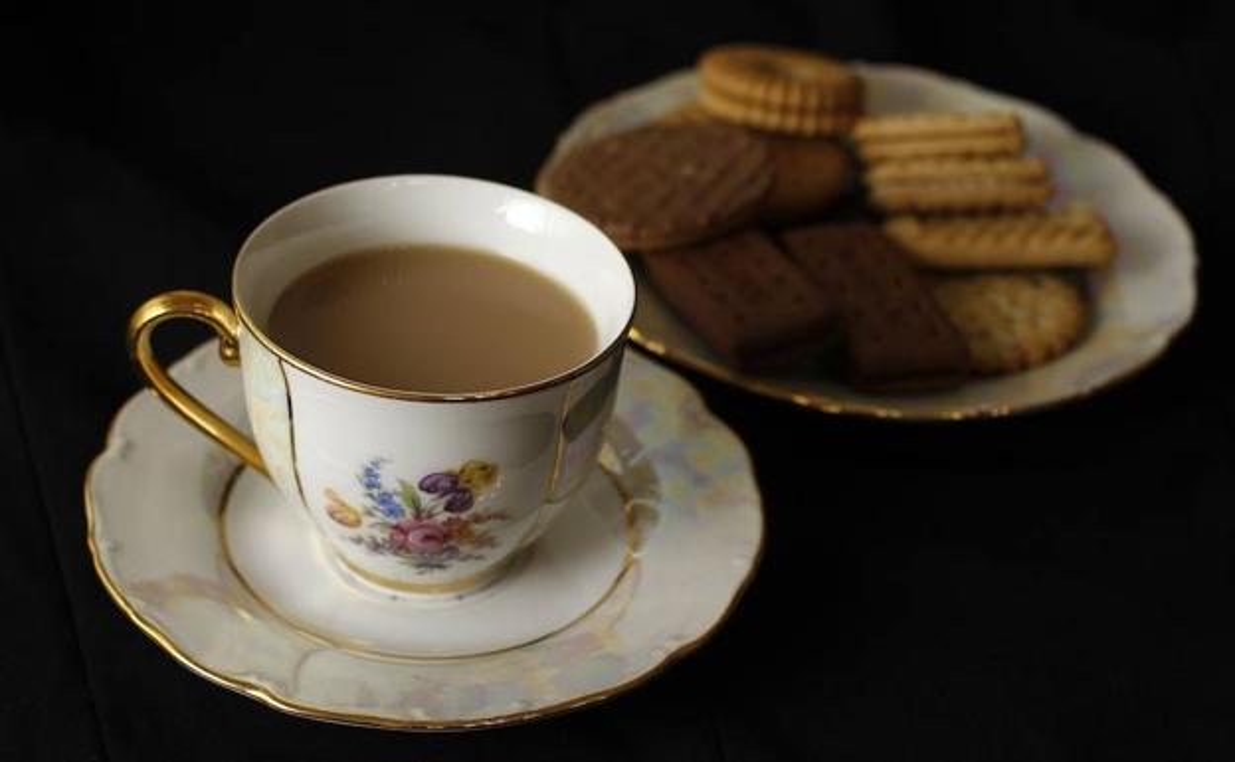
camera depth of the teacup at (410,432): 42.6 cm
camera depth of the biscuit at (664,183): 57.3 cm
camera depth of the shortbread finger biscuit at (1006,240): 58.0 cm
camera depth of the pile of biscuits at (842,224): 57.5 cm
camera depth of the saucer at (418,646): 44.7 cm
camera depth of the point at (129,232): 57.0 cm
